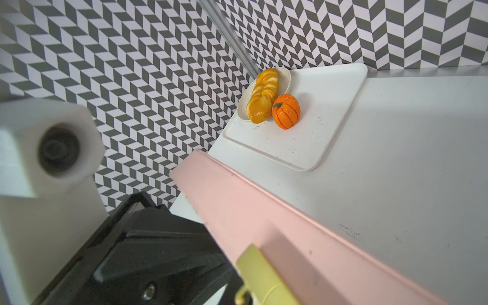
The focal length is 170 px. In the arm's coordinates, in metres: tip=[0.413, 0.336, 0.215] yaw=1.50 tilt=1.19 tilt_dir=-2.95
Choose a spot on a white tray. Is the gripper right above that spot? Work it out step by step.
White tray: at (324, 88)
Going straight down, the gripper lands at: (261, 255)
Gap right in the image ≈ 0.068 m
Gap up in the image ≈ 0.351 m
Image right, in the arm's axes = (cos(yaw), sin(yaw)) = (cos(1.50), sin(1.50)) = (0.071, 0.997)
Image up, in the arm's axes = (-sin(yaw), cos(yaw)) = (-0.997, 0.071)
Move = gap right × image right + gap up × image up = 0.068 × (0.071, 0.997) + 0.351 × (-0.997, 0.071) = (-0.345, 0.093) m
Target = tip + move = (0.413, 0.336) + (-0.345, 0.093) = (0.068, 0.429) m
Distance to move = √((-0.345)² + 0.093²) = 0.357 m
Lined up (within 0.02 m)? 0.357 ≥ 0.02, so no
